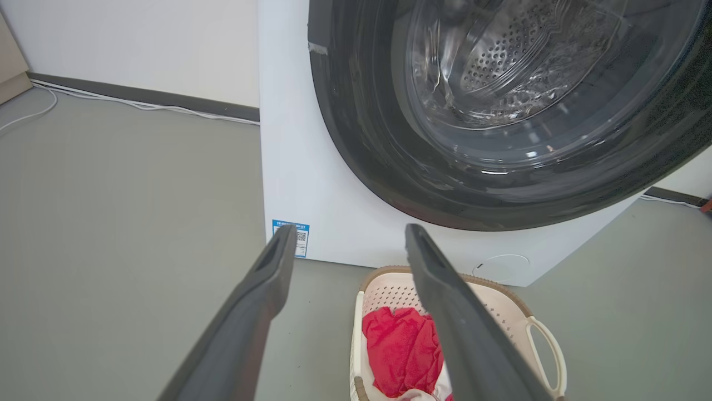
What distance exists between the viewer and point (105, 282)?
0.531 meters

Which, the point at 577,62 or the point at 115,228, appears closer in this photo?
the point at 577,62

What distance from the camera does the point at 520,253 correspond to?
0.587m

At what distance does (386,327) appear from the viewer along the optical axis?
1.784ft

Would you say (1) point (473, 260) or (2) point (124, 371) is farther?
(1) point (473, 260)

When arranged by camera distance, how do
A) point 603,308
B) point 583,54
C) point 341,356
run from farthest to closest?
point 603,308, point 341,356, point 583,54

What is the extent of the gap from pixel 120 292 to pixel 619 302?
4.220ft

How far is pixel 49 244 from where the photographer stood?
1.817 feet

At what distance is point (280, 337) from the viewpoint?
53.0 centimetres

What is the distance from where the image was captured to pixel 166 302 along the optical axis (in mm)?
527

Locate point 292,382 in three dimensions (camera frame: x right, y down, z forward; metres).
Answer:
(-0.113, 0.312, 0.485)

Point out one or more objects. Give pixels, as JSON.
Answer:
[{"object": "white cable", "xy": [139, 104]}]

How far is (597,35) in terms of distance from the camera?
0.322 metres

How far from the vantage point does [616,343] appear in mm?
669

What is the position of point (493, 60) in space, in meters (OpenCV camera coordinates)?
(0.187, -0.203, 0.360)

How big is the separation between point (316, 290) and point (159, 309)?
12.19 inches

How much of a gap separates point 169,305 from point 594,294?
1099 millimetres

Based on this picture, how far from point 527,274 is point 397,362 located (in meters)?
0.384
